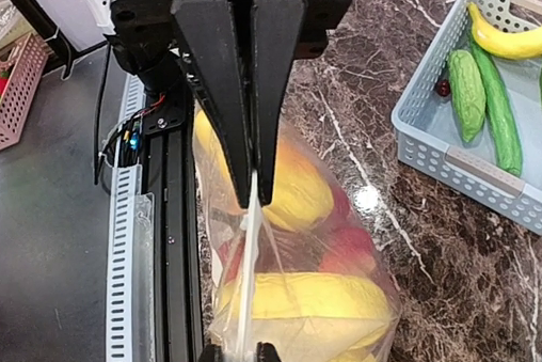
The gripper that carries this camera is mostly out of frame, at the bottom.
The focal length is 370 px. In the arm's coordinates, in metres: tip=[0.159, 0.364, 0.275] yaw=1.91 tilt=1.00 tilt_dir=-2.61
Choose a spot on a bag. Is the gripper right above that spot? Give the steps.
Bag: at (325, 307)
Going straight down, the gripper lands at: (239, 359)
Error right in the picture ≈ 0.020 m
Error up in the picture ≈ 0.026 m
Picture right, in the arm's axes = (cos(yaw), sin(yaw)) = (cos(1.91), sin(1.91)) = (-0.333, 0.943)
Picture up, in the arm's axes = (-sin(yaw), cos(yaw)) = (-0.943, -0.333)
Move = error right × picture right + error up × picture up = 0.020 × (-0.333, 0.943) + 0.026 × (-0.943, -0.333) = (-0.031, 0.010) m
Target = tip + move = (0.159, 0.364) + (-0.031, 0.010) = (0.128, 0.374) m
Distance to move = √((-0.031)² + 0.010²) = 0.033 m
Lined up (within 0.02 m)? 0.033 ≥ 0.02, so no
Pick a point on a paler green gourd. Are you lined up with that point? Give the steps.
Paler green gourd: at (467, 90)
Going straight down, the gripper lands at: (239, 359)
Error right in the picture ≈ 0.206 m
Error up in the picture ≈ 0.257 m
Picture right, in the arm's axes = (cos(yaw), sin(yaw)) = (cos(1.91), sin(1.91)) = (-0.333, 0.943)
Picture up, in the arm's axes = (-sin(yaw), cos(yaw)) = (-0.943, -0.333)
Move = error right × picture right + error up × picture up = 0.206 × (-0.333, 0.943) + 0.257 × (-0.943, -0.333) = (-0.311, 0.109) m
Target = tip + move = (0.159, 0.364) + (-0.311, 0.109) = (-0.152, 0.473) m
Distance to move = √((-0.311)² + 0.109²) = 0.330 m
Lined up (within 0.02 m)? 0.330 ≥ 0.02, so no
